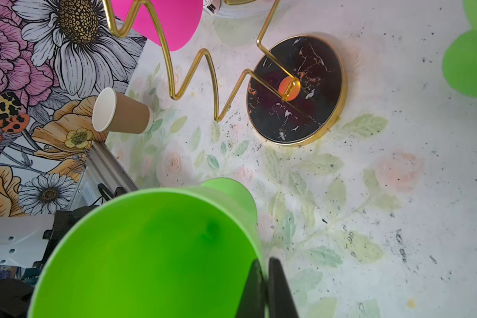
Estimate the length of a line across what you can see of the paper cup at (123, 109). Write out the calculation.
Real span ≈ 7.2 cm
Edge pixels: (122, 131), (124, 94)
Apparent span = √((124 − 122)² + (131 − 94)²) = 37 px
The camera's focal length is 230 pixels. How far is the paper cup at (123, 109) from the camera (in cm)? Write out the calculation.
Depth = focal length × real span ÷ apparent span = 230 × 7.2 ÷ 37 = 44.8 cm
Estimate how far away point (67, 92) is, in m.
0.584
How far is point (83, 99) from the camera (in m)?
0.616
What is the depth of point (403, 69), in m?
0.283
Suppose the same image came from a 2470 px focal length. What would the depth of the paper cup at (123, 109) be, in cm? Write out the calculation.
Depth = focal length × real span ÷ apparent span = 2470 × 7.2 ÷ 37 = 480.6 cm
